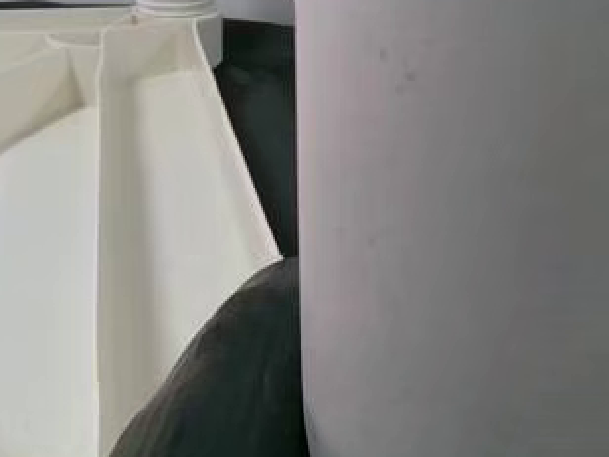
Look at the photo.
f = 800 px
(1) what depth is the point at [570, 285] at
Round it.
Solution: Roughly 2 in.
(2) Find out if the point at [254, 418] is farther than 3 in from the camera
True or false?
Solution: False.
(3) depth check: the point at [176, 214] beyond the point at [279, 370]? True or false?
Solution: True.
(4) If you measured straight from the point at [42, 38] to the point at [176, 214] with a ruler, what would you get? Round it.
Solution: Roughly 10 in.
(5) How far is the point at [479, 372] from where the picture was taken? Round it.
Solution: Roughly 2 in.
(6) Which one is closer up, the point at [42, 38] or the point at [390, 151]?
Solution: The point at [390, 151].
